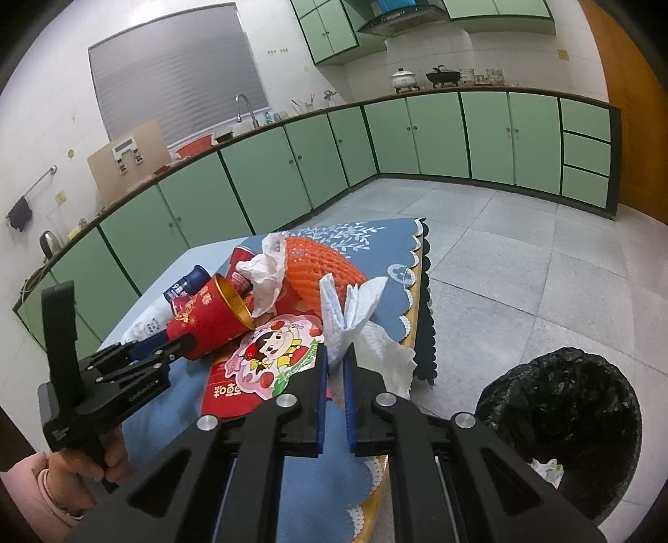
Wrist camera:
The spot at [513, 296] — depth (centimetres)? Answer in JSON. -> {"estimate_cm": 81}
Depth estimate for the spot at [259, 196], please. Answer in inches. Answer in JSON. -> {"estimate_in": 64}
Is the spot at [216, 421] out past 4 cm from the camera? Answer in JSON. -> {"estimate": true}
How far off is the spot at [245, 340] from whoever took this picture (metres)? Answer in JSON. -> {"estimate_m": 0.25}
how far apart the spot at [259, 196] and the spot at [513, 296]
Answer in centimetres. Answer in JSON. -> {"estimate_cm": 157}
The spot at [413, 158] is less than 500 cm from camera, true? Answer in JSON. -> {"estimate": true}
